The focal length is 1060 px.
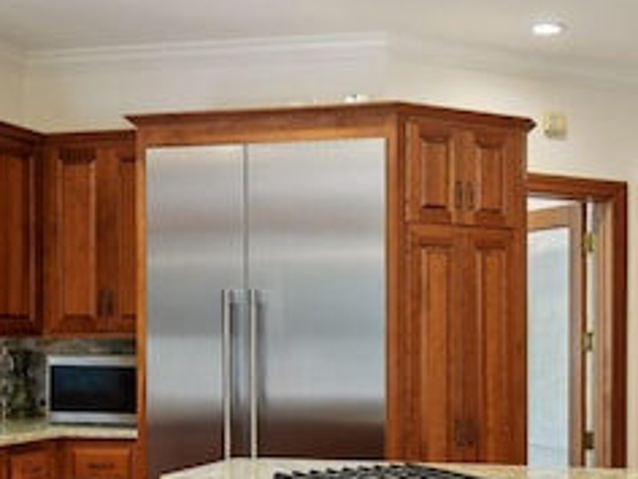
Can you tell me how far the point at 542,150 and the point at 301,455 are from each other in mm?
2054

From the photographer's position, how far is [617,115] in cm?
549

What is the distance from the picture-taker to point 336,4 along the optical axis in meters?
4.61

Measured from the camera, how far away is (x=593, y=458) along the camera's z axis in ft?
17.9

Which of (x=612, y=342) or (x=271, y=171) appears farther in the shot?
(x=612, y=342)

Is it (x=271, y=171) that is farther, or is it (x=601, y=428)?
(x=601, y=428)

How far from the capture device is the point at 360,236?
4354 millimetres

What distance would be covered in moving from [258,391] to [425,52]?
181 cm

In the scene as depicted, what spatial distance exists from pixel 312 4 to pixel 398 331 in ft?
4.70

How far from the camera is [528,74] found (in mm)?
5329

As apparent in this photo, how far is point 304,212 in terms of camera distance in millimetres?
4461

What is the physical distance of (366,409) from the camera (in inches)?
168

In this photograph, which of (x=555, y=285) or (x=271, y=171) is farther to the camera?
(x=555, y=285)

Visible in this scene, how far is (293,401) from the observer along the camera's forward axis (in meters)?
4.37

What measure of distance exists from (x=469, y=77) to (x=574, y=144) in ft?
2.22

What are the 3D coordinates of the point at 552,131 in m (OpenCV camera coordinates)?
(1.19, -0.55, 5.34)

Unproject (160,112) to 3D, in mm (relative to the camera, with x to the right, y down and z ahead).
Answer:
(-710, -580, 5233)

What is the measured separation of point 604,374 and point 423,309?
1592mm

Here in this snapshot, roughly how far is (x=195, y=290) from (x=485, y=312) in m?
1.21

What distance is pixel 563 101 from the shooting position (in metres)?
5.39

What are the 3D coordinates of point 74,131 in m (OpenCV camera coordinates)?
(-1.13, -0.50, 5.41)
